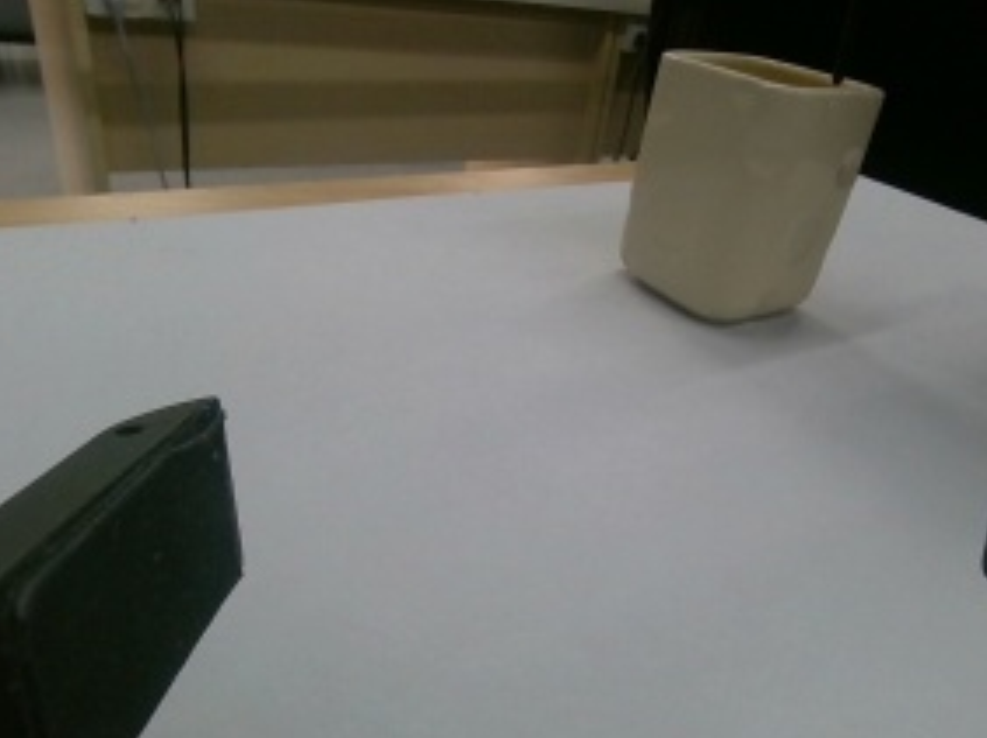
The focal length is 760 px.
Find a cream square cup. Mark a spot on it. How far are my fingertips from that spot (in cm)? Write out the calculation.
Where the fingertips would meet: at (601, 459), depth ~ 11.2 cm
Cream square cup: at (757, 138), depth ~ 30.8 cm
Ahead = object depth - fingertip depth = 30.8 - 11.2 = 19.6 cm
Right of the fingertips ~ 8.3 cm
Down from the fingertips ~ -12.0 cm
Distance = sqrt(ahead**2 + right**2 + down**2) = sqrt(19.6**2 + 8.3**2 + (-12.0)**2) = 24.4 cm
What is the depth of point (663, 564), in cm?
21.7
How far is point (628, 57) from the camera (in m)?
1.90
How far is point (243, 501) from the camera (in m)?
0.21
